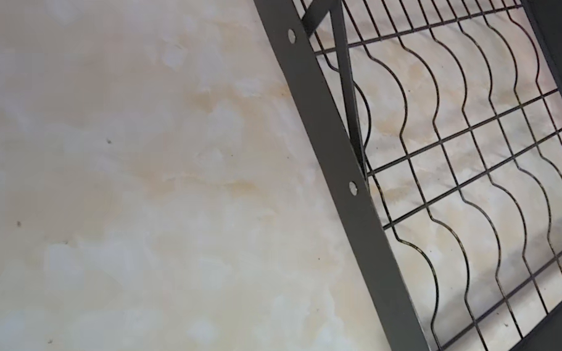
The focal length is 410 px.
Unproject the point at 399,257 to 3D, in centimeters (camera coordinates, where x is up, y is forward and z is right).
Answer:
(-5.9, 30.3, 9.1)

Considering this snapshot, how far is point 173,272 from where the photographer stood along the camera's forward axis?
0.885 ft

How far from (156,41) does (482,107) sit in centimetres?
26.7

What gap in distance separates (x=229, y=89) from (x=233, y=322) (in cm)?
14.3

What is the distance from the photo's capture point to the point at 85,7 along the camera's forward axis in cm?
29.2

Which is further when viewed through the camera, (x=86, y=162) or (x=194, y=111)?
(x=194, y=111)

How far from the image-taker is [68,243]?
26.2cm

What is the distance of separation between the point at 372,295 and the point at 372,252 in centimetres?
3.8

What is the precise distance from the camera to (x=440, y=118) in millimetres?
332

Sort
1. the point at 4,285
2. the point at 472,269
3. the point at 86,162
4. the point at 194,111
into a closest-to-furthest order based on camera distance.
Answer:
the point at 4,285, the point at 86,162, the point at 194,111, the point at 472,269

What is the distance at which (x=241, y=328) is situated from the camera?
27.1 centimetres

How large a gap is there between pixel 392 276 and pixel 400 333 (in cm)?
3.8

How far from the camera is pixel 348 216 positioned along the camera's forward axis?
0.864ft

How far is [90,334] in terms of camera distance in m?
0.255

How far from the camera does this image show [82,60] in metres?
0.284

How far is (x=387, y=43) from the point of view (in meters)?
0.335

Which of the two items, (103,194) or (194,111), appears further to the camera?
(194,111)

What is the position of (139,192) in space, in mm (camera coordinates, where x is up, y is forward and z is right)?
(-9, 275, -78)

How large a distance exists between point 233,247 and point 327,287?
6.8 cm

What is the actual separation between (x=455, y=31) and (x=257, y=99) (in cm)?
19.9

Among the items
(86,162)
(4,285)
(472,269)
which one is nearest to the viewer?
(4,285)

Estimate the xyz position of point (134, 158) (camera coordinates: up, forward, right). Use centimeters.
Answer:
(1.0, 27.9, -8.2)

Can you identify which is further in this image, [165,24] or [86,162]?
[165,24]
